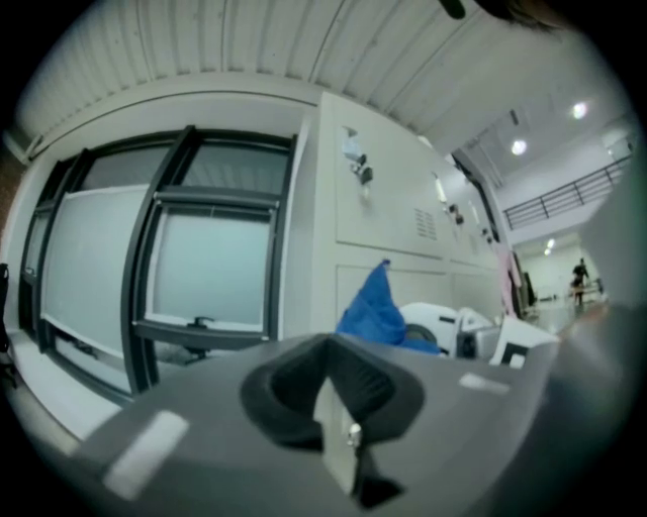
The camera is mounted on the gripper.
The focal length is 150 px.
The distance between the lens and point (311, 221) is 207 millimetres.
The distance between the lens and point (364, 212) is 227 millimetres.
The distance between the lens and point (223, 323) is 723 millimetres.
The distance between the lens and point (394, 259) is 228 millimetres.
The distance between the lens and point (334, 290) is 183 millimetres.
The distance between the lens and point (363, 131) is 287 millimetres.
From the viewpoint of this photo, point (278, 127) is 1001 millimetres away.
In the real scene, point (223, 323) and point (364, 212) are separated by 908 millimetres, point to point.
